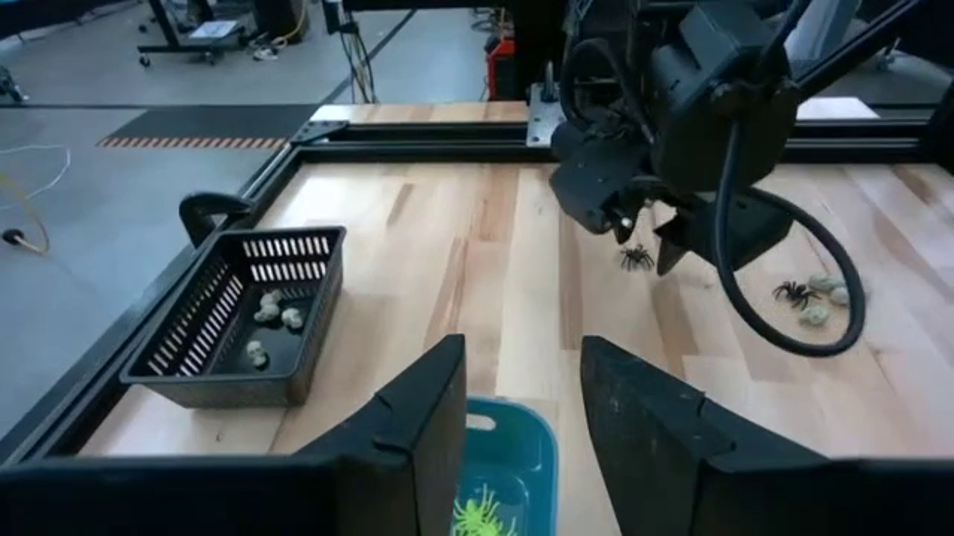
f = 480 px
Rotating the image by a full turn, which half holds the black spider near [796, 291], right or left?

Right

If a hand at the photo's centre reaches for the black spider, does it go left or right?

Right

